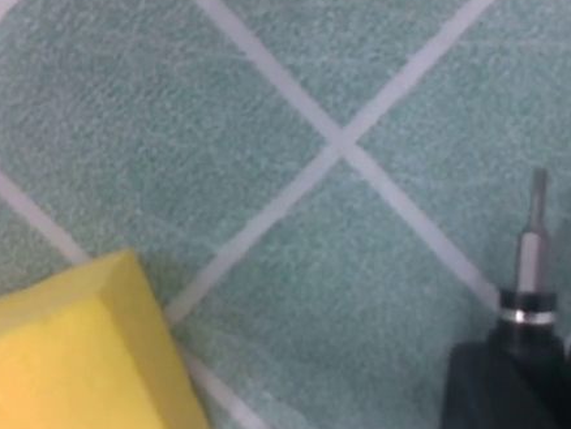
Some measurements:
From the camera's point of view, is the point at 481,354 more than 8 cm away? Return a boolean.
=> True
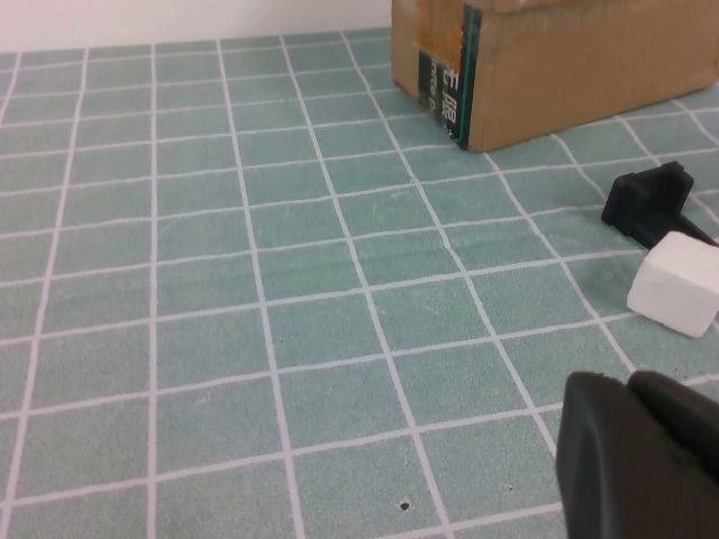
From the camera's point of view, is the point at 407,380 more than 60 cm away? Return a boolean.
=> False
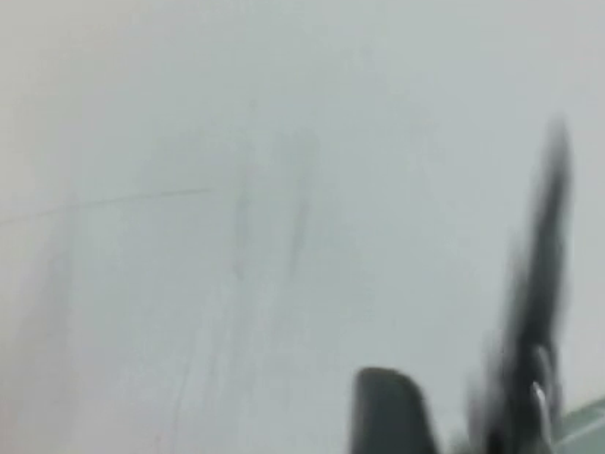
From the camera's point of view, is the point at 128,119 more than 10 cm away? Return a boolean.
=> True
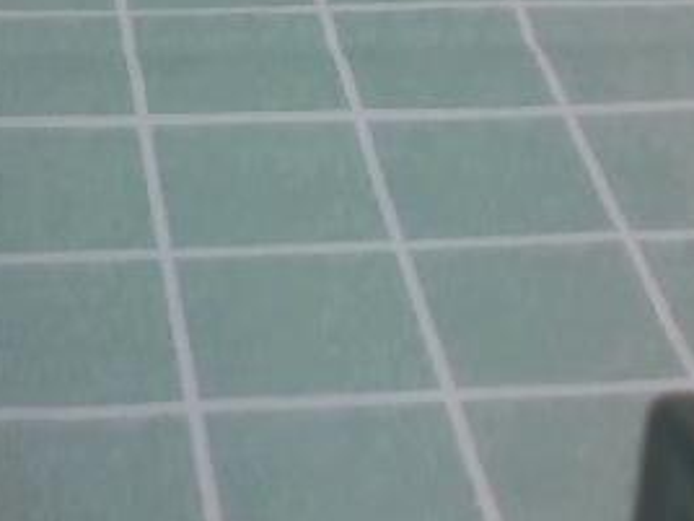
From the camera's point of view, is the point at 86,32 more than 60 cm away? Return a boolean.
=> False
